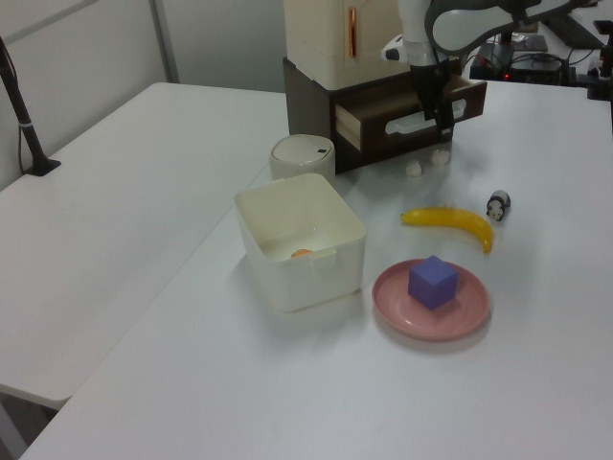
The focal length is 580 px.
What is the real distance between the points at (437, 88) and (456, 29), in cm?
20.3
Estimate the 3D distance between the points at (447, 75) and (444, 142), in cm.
13.4
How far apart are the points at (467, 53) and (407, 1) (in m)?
0.150
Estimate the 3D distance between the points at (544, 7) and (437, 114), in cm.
31.4
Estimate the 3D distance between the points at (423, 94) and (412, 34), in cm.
14.9
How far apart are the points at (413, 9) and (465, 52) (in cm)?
13.5
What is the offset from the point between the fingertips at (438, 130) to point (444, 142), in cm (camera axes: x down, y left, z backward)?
3.1, -0.3, 4.6
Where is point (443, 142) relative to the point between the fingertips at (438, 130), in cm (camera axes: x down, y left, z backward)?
3.1, -0.1, 4.6
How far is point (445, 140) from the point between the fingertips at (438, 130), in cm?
5.7
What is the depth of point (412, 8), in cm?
101.8
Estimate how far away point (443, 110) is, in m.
1.113
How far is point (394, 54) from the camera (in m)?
1.117
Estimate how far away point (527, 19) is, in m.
0.889
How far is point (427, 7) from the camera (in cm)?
101.1
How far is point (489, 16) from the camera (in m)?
0.900
